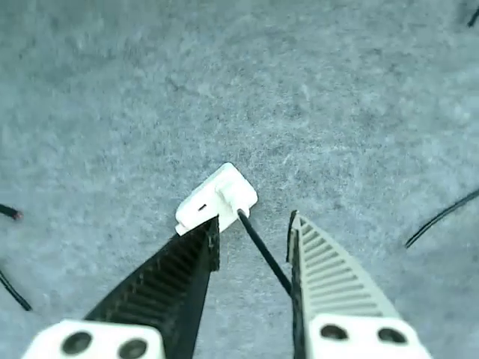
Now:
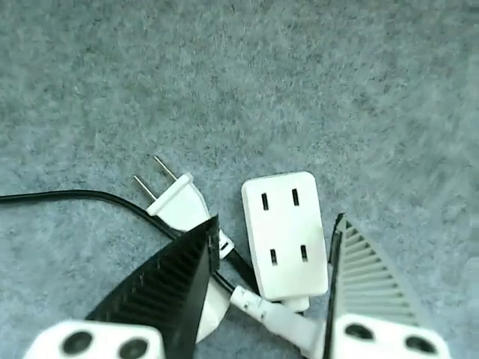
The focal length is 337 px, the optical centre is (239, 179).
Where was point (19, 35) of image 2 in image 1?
out of view
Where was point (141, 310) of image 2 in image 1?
on the gripper
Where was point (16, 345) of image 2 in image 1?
out of view
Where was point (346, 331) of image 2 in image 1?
on the gripper
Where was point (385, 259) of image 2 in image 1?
on the gripper
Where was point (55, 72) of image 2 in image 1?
out of view
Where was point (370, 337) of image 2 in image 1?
on the gripper
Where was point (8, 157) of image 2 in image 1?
out of view
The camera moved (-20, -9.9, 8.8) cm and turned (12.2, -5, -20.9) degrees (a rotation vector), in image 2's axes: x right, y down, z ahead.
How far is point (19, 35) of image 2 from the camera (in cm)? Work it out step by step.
In image 1: out of view, so can't triangulate
Depth by eye ≈ 15.9 cm
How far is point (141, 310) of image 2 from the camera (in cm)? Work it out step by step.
In image 1: it moves with the camera, so can't triangulate
Depth by eye ≈ 8.4 cm
